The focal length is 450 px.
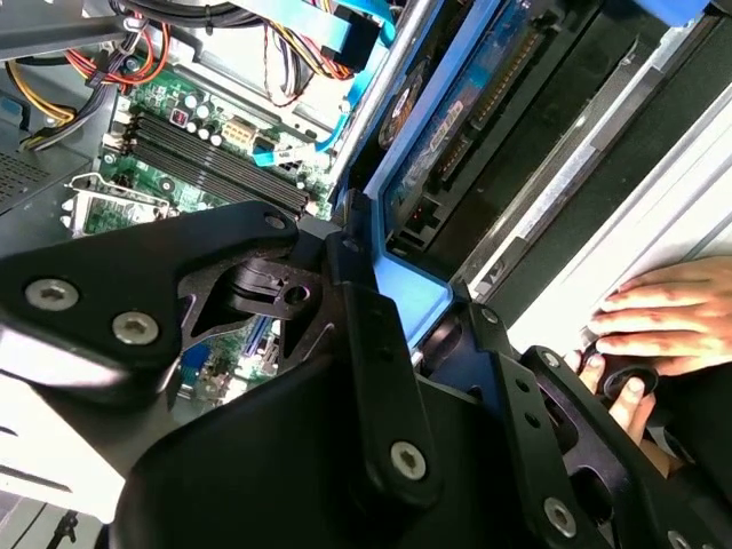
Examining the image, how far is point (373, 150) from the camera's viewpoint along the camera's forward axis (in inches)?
7.38

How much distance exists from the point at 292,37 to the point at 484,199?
0.164 metres

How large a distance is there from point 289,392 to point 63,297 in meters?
0.037

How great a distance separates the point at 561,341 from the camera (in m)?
0.438

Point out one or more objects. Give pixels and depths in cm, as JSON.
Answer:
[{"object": "disk", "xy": [452, 137], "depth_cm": 12.7}]

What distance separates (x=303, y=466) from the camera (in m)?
0.064

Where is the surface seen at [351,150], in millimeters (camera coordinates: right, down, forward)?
(-6, -52, 194)

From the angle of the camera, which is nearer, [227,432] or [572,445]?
[227,432]

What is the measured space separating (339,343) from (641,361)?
0.394 metres

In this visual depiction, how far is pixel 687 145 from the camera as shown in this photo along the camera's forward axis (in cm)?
33.7

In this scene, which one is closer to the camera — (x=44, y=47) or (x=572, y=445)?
(x=572, y=445)

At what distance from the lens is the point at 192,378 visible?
16.10 inches

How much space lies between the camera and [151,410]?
69 millimetres

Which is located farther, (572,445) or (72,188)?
(72,188)

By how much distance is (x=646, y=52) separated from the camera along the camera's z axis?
0.500ft

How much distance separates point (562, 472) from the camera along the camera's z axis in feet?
0.256

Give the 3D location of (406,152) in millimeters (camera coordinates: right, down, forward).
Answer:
(14, -39, 148)

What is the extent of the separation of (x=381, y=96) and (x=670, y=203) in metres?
0.299
